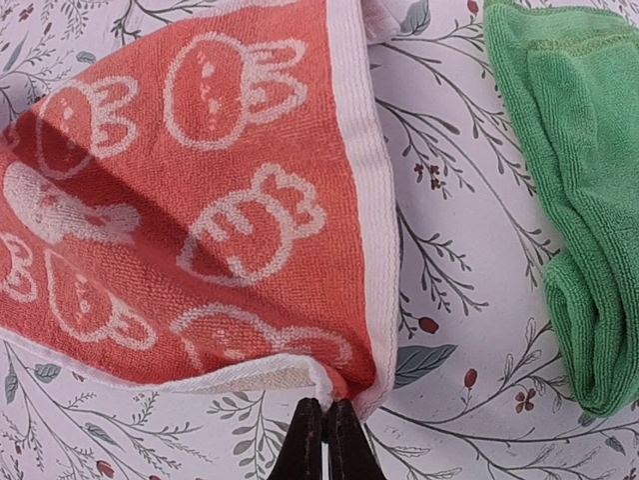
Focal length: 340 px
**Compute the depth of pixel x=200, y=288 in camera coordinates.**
0.121 m.

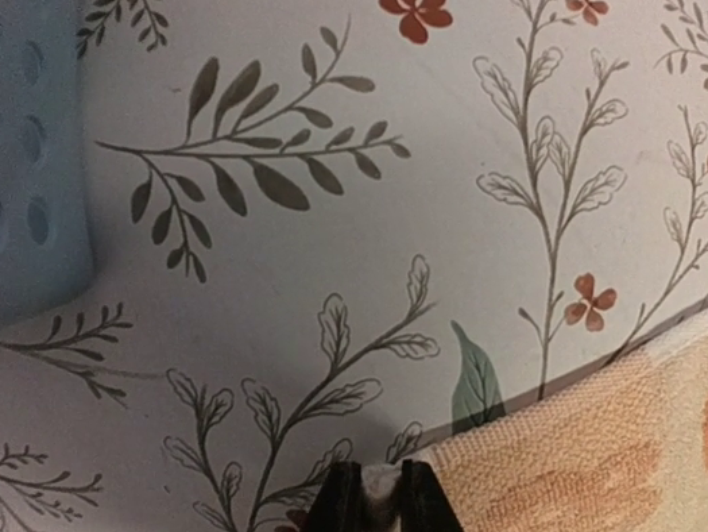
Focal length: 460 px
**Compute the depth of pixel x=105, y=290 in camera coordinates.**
0.092 m.

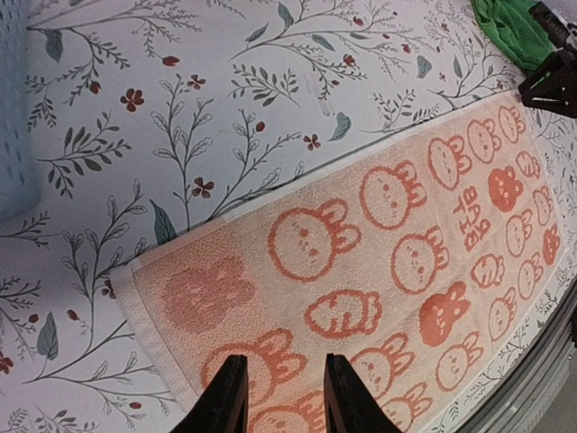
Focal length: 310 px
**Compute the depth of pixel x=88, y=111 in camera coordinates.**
0.170 m.

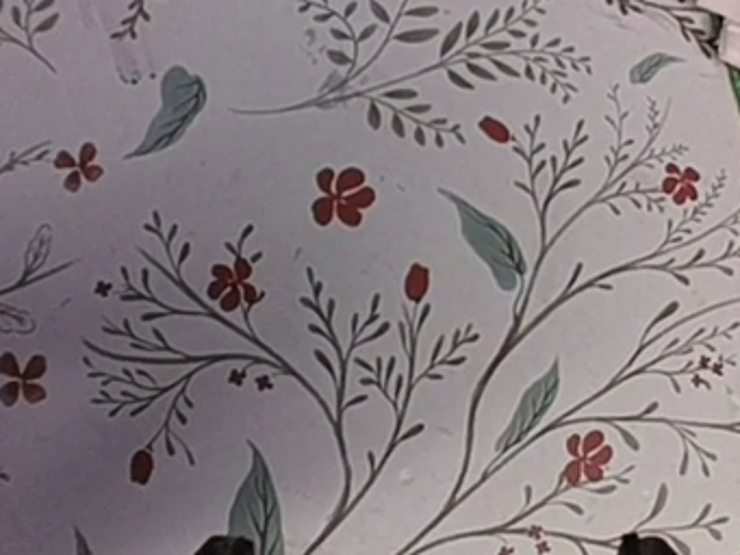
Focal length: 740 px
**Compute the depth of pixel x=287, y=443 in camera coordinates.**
0.177 m.

